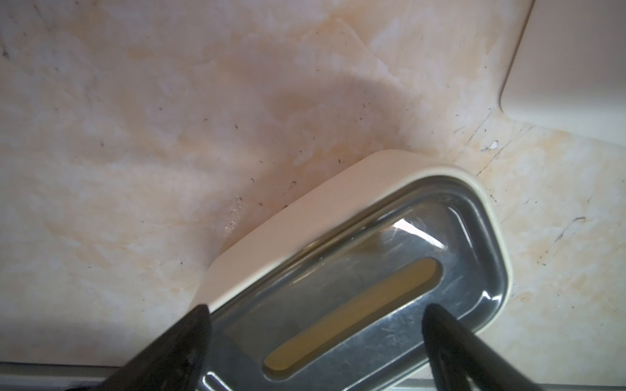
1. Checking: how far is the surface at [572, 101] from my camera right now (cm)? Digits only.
12.6
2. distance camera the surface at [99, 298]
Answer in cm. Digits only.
18.3
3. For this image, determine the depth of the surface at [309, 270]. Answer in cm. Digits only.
11.5
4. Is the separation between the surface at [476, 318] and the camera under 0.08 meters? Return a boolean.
False
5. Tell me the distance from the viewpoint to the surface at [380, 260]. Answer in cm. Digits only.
12.1
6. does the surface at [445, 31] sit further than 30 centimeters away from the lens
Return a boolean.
False
